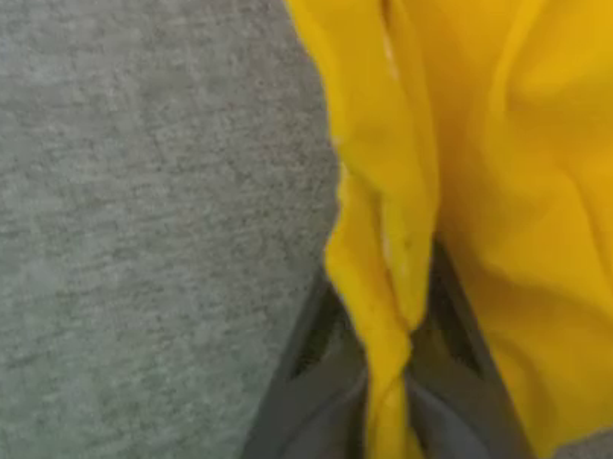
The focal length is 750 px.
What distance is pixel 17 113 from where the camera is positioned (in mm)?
99

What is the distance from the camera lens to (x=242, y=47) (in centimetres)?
10.7

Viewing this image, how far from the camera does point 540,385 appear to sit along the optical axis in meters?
0.093

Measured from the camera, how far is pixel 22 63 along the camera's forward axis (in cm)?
10.1

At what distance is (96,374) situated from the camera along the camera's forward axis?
0.094m

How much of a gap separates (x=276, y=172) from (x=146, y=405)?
0.107 ft

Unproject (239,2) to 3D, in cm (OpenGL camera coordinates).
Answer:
(-0.9, 3.3, -10.8)

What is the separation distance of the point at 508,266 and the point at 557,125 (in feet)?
0.061

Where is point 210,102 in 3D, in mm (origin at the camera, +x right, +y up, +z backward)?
(-13, 17, -104)

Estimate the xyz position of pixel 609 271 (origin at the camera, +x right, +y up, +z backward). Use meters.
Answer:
(0.038, -0.005, -0.091)

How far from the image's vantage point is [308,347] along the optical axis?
3.22 inches

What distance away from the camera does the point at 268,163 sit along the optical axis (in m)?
0.103

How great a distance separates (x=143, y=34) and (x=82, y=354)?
0.043 metres

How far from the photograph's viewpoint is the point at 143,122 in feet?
0.334

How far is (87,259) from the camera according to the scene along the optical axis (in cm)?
9.7
